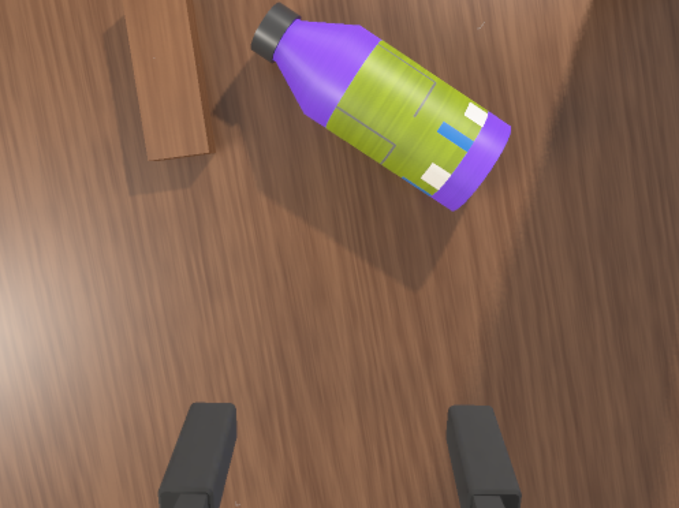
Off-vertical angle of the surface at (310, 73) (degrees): 54
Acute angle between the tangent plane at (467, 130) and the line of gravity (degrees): 69
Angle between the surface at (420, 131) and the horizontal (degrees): 9
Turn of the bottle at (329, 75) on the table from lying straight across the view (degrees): 33
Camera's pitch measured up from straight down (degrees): 8
